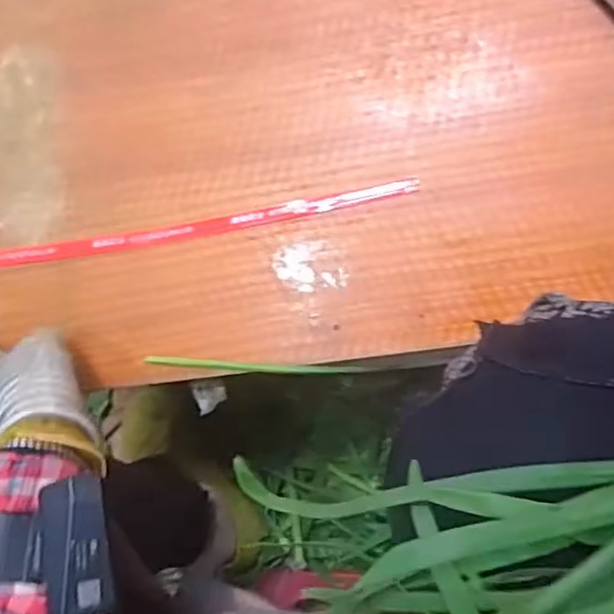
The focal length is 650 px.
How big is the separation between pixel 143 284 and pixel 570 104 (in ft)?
1.144

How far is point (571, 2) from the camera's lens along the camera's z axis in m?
0.464

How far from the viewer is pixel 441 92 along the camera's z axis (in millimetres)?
480

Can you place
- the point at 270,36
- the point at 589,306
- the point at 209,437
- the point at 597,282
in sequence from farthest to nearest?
the point at 209,437 > the point at 270,36 > the point at 597,282 > the point at 589,306

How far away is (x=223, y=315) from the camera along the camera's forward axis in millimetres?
510

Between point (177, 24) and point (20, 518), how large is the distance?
1.211 feet

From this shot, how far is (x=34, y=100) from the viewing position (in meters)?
0.541

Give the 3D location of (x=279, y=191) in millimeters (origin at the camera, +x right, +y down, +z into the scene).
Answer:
(-18, -90, 503)

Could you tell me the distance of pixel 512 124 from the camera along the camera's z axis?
0.470m

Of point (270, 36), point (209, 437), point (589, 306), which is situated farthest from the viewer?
point (209, 437)

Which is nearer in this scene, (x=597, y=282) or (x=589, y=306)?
(x=589, y=306)

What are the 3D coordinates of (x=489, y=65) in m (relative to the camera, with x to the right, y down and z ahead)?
(0.139, -0.183, 0.476)

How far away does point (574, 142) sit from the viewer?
1.519 feet

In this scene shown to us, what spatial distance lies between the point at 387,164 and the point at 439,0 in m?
0.131

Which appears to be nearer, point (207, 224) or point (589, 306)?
point (589, 306)

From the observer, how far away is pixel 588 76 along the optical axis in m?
0.460

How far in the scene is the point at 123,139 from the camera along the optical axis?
0.527m

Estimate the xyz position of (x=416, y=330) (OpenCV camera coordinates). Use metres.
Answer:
(0.084, 0.016, 0.478)

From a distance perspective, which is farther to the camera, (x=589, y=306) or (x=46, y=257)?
(x=46, y=257)

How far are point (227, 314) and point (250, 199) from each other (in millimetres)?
90

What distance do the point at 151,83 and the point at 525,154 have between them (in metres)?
0.295

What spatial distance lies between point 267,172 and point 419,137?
0.119 meters

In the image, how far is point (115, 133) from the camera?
529 mm
